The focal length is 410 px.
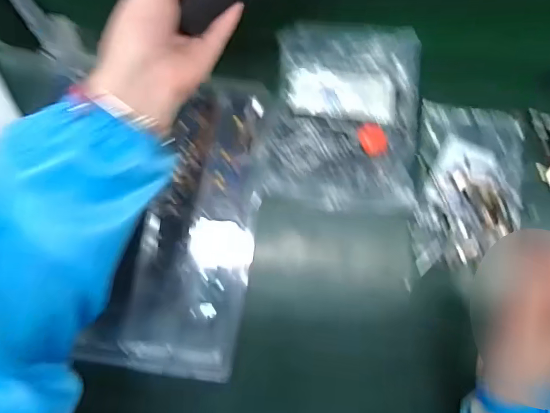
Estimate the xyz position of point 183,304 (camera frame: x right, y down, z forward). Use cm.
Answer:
(-8.3, 8.9, 37.4)

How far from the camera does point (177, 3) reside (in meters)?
0.266

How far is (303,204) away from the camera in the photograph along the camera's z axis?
1.312 feet

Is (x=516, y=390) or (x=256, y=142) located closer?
(x=516, y=390)

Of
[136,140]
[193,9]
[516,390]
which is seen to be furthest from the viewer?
[516,390]

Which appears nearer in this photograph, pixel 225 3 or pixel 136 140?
pixel 136 140

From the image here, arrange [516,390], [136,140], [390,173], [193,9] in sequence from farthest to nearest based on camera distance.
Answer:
1. [390,173]
2. [516,390]
3. [193,9]
4. [136,140]

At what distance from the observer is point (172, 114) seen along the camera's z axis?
26.6cm

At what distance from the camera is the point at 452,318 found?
38.9 centimetres

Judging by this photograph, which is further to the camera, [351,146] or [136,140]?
[351,146]

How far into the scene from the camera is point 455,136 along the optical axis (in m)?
0.419

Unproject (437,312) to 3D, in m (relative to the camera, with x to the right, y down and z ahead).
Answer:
(0.153, 0.099, 0.390)

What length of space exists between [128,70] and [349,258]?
25.7 centimetres

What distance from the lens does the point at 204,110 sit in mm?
406

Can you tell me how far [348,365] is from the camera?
0.398 m

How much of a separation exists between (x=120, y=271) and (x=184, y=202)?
0.082 metres

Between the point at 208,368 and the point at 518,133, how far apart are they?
0.379 metres

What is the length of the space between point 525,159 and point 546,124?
0.149ft

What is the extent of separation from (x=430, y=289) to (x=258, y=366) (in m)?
0.181

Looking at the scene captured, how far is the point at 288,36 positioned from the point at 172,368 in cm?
33.1

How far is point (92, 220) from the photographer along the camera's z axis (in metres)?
0.229

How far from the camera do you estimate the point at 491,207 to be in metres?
0.407

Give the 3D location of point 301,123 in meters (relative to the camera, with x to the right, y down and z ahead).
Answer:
(0.026, -0.081, 0.406)
